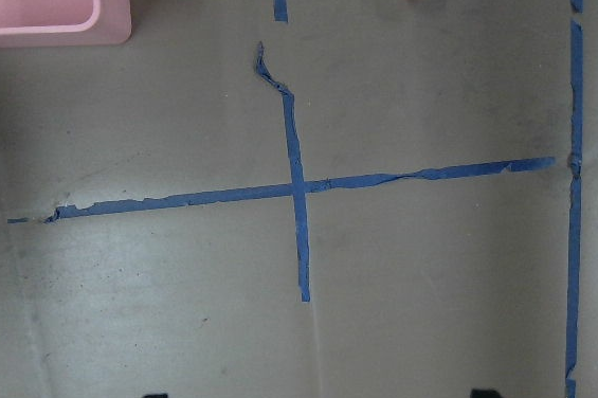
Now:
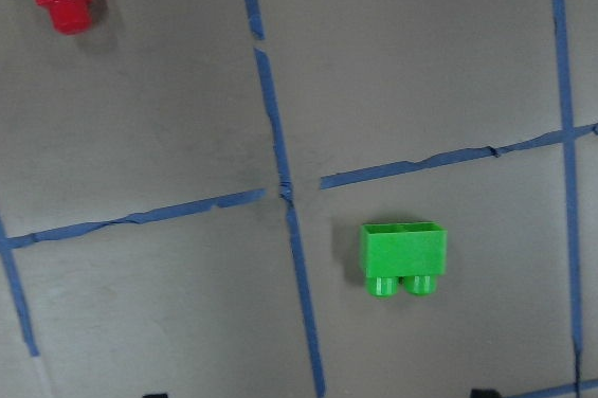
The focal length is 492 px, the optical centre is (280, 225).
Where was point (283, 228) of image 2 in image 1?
[566, 197]
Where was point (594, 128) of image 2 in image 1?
out of view
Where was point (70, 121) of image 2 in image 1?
[386, 73]
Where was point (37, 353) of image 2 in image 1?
[306, 298]
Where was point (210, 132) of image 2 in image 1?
[515, 96]
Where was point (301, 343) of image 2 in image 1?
[561, 314]
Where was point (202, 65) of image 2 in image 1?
[520, 31]
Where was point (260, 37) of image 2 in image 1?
[579, 10]
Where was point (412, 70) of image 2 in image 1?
out of view
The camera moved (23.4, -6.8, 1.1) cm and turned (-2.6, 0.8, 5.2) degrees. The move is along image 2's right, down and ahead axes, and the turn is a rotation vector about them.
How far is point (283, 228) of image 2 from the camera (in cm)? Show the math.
Match in image 1: (566, 197)
Lens distortion: small
Without the rotation = (566, 197) rotated by (2.6, -0.8, -5.2) degrees = (554, 149)
Parallax in x = 554 - 283 = 271 px
Pixels from centre = 554 - 280 = 274 px
Depth = (focal length * move right - pixels from centre * move ahead) / parallax = (492 * 23.4 - 274 * 1.1) / 271 = (11512.8 - 301.4) / 271 = 11211.4 / 271 = 41.4 cm
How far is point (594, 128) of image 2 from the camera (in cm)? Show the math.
Match in image 1: out of view, so can't triangulate
Depth: about 40.8 cm
